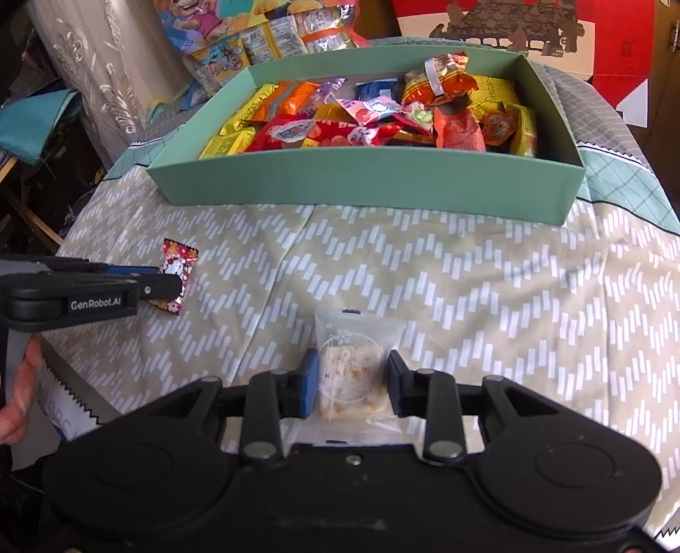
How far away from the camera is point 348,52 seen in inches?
13.05

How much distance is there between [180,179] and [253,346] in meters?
0.182

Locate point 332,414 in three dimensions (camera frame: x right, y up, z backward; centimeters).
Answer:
(-0.8, -5.8, -13.0)

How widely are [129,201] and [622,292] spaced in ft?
1.787

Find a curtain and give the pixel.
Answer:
[98, 76]

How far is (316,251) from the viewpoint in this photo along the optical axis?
0.767ft

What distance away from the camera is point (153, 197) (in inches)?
12.82

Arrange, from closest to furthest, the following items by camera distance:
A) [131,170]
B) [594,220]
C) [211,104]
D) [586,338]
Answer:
1. [586,338]
2. [594,220]
3. [211,104]
4. [131,170]

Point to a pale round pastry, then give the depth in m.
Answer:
(355, 370), 0.136 m

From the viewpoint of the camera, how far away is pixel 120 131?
51.0 cm

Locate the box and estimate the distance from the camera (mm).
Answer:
(365, 187), 229 mm

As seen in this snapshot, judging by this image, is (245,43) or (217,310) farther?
(245,43)

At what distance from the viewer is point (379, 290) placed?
20.7 cm

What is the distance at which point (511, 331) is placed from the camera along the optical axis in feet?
0.569

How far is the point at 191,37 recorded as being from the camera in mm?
374

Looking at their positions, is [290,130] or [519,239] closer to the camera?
[519,239]

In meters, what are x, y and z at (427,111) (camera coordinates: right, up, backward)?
(0.074, 0.165, -0.269)

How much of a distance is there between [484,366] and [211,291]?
204 mm

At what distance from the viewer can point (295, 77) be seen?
14.82 inches

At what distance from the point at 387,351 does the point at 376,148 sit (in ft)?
0.426
